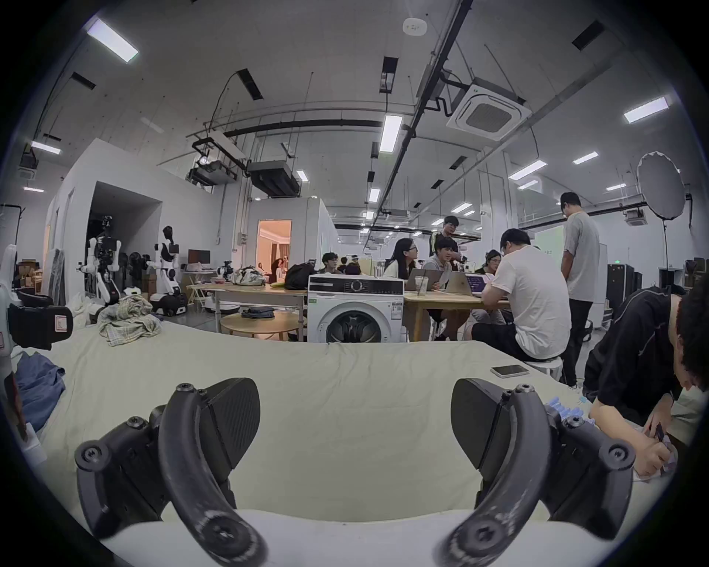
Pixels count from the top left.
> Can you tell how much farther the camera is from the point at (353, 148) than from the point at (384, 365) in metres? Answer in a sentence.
That's about 5.51m.
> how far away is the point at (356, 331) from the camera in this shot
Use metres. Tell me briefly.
Looks like 1.45m.
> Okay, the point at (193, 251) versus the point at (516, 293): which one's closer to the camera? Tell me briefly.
The point at (516, 293), I think.
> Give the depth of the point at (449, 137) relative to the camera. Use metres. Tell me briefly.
Close to 4.90m.
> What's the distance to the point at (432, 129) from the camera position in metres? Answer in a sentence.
I'd say 4.70m.
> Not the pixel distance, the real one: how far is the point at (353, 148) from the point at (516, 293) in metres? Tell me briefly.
Best guess: 7.08m.
